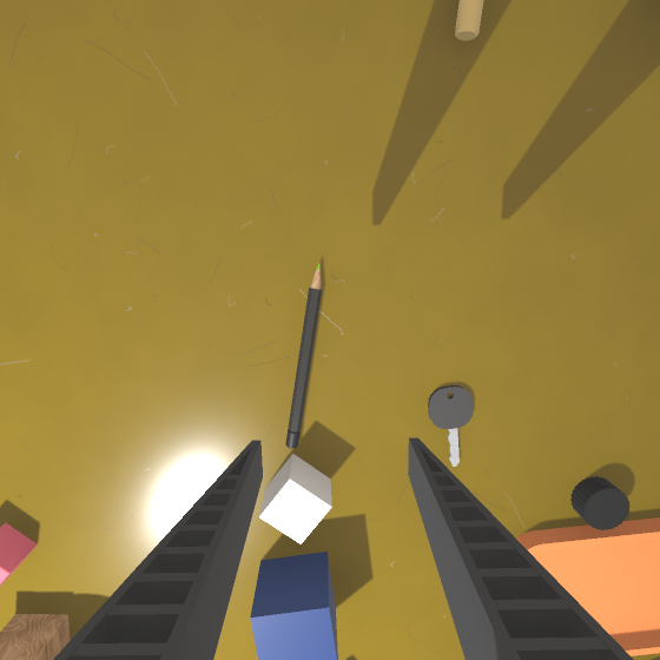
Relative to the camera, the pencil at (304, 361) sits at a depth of 24.5 centimeters.
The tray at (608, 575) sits 28.3 centimeters from the camera.
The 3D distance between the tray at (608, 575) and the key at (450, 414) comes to 16.2 centimeters.
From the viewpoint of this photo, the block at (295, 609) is 23.5 centimeters away.
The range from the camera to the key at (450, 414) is 25.8 centimeters.
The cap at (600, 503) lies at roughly 26.0 centimeters from the camera.
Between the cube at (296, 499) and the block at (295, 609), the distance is 6.1 centimeters.
